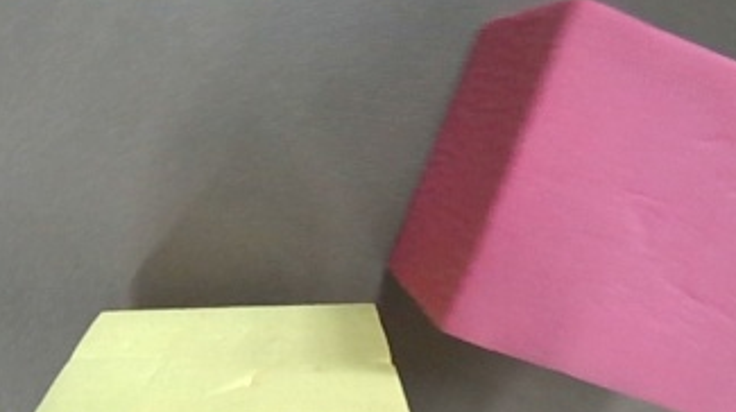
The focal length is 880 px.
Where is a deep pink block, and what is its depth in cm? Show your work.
Pixel: (635, 200)
Edges: (565, 373), (699, 46)
Size in pixels = √((699 - 565)² + (373 - 46)²) = 353 px
Actual size ≈ 5.9 cm
Depth = focal length · actual size / size in pixels = 880 · 5.9 / 353 = 14.7 cm
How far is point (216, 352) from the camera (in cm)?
15.5
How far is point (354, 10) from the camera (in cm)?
19.7
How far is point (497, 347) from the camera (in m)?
0.149
